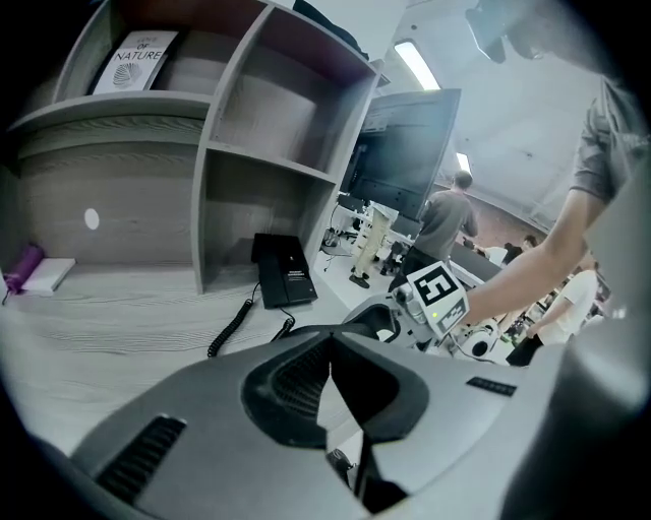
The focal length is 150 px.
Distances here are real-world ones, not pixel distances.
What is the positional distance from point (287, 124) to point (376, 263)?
9.635 feet

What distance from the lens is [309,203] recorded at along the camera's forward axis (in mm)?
393

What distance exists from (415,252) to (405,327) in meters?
1.356

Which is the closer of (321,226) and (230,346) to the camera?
(230,346)

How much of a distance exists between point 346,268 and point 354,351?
7.733 feet

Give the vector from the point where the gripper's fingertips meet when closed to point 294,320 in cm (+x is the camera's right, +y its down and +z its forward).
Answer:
(-7.5, 6.8, 17.8)

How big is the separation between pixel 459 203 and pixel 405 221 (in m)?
1.148

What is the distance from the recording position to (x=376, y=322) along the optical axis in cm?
27.4

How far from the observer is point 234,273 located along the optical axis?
0.354 metres

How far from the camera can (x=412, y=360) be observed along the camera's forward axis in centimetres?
6.2

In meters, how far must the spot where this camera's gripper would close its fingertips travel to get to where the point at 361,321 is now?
0.176

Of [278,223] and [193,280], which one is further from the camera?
[278,223]

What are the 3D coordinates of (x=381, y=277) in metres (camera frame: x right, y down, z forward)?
(0.907, 0.316, 2.497)

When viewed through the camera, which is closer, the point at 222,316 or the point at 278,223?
the point at 222,316

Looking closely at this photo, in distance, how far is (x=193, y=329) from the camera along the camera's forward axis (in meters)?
0.192

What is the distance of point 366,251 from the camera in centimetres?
215.4

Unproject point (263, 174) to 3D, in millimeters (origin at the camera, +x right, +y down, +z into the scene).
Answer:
(-155, -206, 328)

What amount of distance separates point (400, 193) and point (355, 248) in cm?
232.1

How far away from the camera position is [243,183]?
31.3 centimetres

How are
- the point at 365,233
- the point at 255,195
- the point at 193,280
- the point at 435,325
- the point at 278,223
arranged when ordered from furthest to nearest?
the point at 365,233 → the point at 278,223 → the point at 255,195 → the point at 193,280 → the point at 435,325

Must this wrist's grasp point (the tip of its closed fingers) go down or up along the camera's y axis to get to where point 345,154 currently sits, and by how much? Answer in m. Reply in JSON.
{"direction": "up", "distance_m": 0.277}

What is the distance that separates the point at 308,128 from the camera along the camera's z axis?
313mm

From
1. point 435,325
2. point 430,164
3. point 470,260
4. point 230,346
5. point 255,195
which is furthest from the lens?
point 470,260

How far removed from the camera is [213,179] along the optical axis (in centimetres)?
26.8

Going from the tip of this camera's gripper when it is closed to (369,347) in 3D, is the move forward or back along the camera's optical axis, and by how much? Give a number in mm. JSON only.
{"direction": "back", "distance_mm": 28}

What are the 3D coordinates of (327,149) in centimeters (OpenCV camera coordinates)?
(-0.3, -27.2, 33.4)

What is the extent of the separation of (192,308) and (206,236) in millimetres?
183
